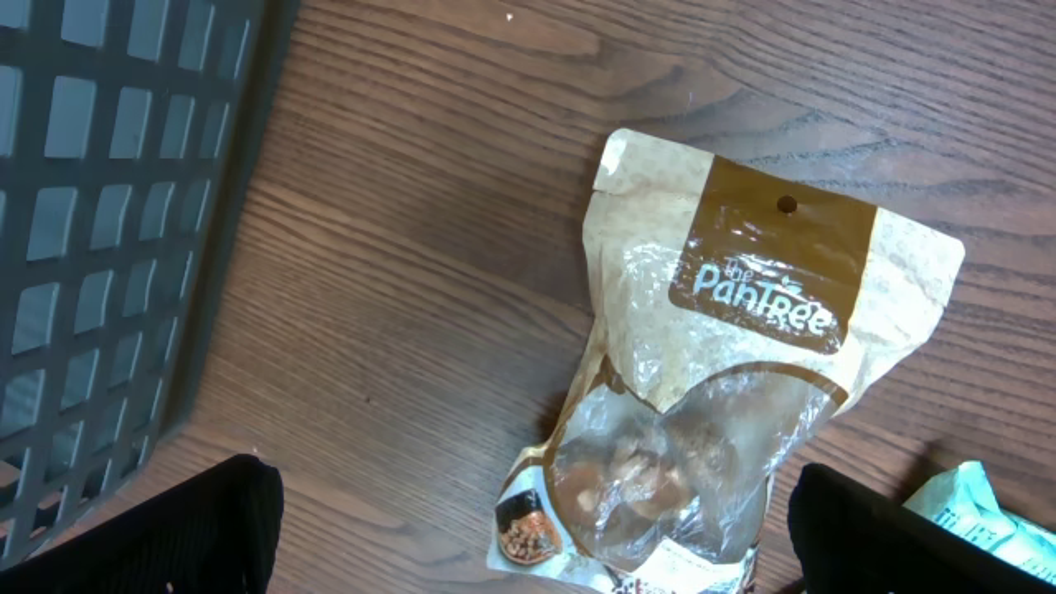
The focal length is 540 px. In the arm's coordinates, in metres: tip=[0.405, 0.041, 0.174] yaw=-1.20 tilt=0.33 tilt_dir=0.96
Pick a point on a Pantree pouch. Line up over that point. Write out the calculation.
Pantree pouch: pixel (771, 286)
Going straight down, the gripper lands at: (592, 312)
Offset right in the picture ≈ 0.072 m
Offset up in the picture ≈ 0.019 m
Picture right, in the arm's axes = (cos(yaw), sin(yaw)) = (cos(-1.20), sin(-1.20)) = (0.362, -0.932)
Picture up, in the arm's axes = (-sin(yaw), cos(yaw)) = (0.932, 0.362)
Move = offset right * picture right + offset up * picture up = 0.072 * (0.362, -0.932) + 0.019 * (0.932, 0.362) = (0.044, -0.060) m
Target = tip + move = (0.405, 0.041) + (0.044, -0.060) = (0.449, -0.019) m
Length of the move = sqrt(0.044^2 + (-0.060)^2) = 0.074 m
Lined up to begin with (within 0.02 m)? 0.074 >= 0.02, so no
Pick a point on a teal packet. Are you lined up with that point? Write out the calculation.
Teal packet: pixel (954, 500)
Going straight down, the gripper lands at: (592, 312)
Offset right in the picture ≈ 0.157 m
Offset up in the picture ≈ -0.072 m
Picture right, in the arm's axes = (cos(yaw), sin(yaw)) = (cos(-1.20), sin(-1.20)) = (0.362, -0.932)
Picture up, in the arm's axes = (-sin(yaw), cos(yaw)) = (0.932, 0.362)
Move = offset right * picture right + offset up * picture up = 0.157 * (0.362, -0.932) + (-0.072) * (0.932, 0.362) = (-0.010, -0.172) m
Target = tip + move = (0.405, 0.041) + (-0.010, -0.172) = (0.395, -0.131) m
Length of the move = sqrt((-0.010)^2 + (-0.172)^2) = 0.172 m
Lined up (within 0.02 m)? 0.172 >= 0.02, so no
